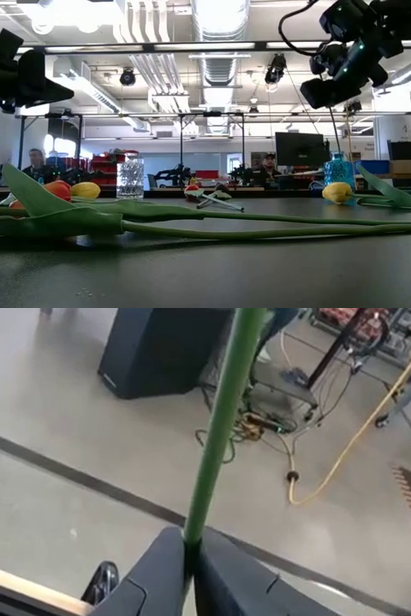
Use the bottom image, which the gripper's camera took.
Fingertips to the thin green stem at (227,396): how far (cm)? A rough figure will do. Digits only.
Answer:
4
